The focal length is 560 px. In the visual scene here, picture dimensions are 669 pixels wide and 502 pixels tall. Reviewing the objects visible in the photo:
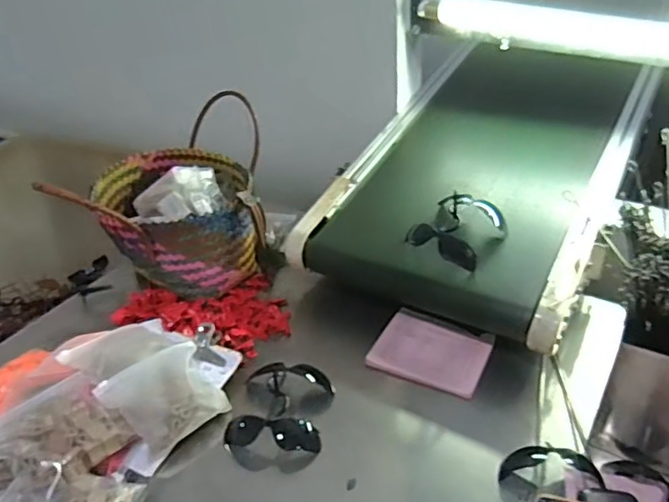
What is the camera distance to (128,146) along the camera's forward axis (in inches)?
78.49

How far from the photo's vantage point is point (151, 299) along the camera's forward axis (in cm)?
105.6

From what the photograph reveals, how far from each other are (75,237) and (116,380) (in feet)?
5.127

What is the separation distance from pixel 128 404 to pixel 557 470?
0.581 m

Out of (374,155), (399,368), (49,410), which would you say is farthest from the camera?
(374,155)

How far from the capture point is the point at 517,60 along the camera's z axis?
3.894ft

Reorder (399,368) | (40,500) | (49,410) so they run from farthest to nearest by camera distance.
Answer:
1. (399,368)
2. (49,410)
3. (40,500)

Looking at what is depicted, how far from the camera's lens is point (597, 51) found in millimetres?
1006

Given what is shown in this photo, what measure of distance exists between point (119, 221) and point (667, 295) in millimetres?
780

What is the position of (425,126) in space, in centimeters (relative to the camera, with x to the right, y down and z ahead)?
(19.8, -26.9, 120.7)

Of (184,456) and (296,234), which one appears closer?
(184,456)

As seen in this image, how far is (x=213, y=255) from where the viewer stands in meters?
0.989

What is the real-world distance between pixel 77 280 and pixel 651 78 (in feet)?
5.927

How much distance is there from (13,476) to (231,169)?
0.572 metres

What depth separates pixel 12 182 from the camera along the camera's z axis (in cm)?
180.8

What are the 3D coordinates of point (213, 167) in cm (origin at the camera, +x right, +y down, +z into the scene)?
(-22.0, -15.3, 106.7)

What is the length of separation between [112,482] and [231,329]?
0.998 feet

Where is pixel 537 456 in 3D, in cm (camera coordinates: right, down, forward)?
(27.0, 27.4, 72.1)

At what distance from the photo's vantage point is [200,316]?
0.996 meters

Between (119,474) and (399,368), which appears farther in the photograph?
(399,368)

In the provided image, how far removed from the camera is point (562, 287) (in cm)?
81.1

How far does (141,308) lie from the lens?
3.396ft
